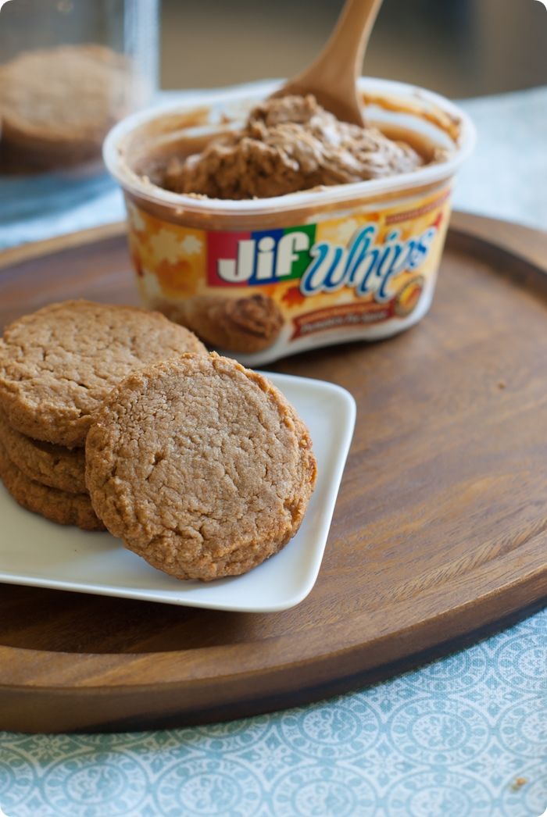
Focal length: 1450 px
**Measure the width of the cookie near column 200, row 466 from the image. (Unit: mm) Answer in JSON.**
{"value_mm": 68}

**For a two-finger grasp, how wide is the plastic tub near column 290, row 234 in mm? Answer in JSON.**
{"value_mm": 123}

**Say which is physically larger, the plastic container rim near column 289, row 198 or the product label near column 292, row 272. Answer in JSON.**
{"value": "plastic container rim"}

